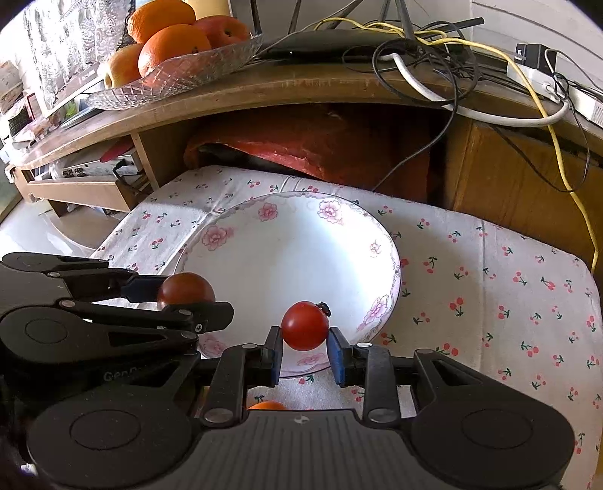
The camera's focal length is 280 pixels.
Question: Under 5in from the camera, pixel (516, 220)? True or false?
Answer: False

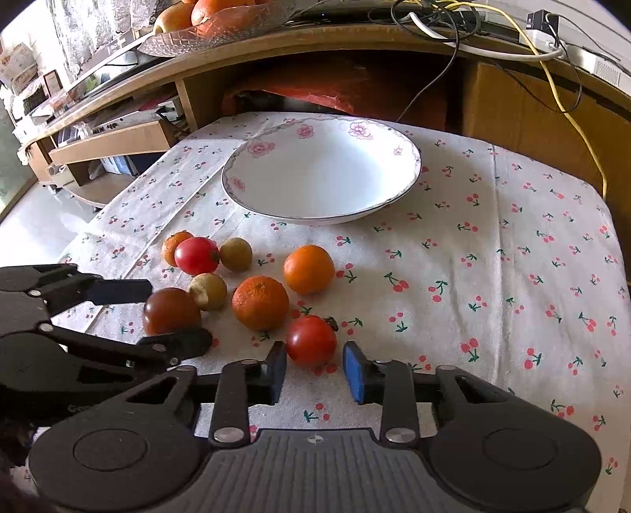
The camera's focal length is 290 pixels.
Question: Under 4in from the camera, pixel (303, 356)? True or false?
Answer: False

